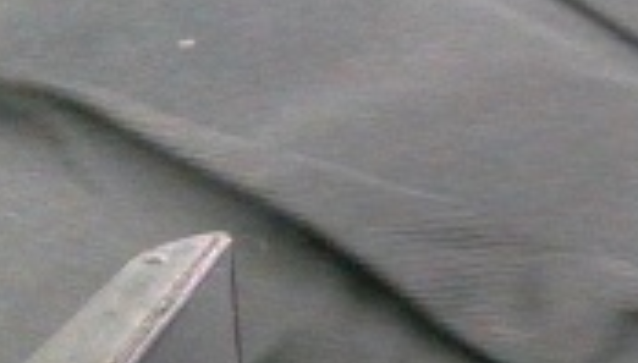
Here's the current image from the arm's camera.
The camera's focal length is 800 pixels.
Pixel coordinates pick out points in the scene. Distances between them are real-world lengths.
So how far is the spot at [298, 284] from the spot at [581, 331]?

4.2cm

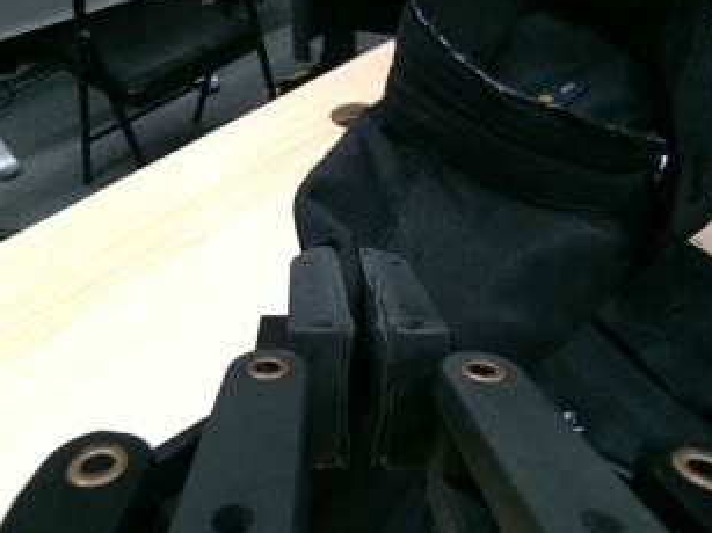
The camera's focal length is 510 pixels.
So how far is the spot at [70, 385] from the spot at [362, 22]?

128.6cm

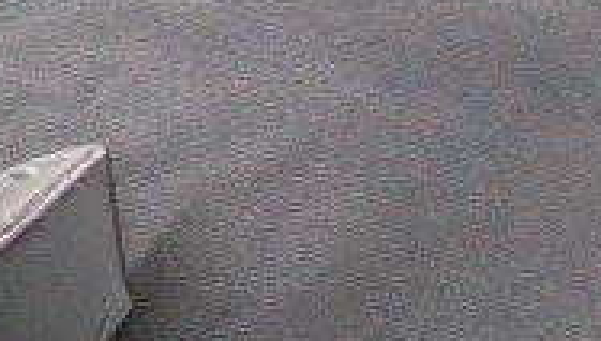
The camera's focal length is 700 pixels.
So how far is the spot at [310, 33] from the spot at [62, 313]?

5.8cm

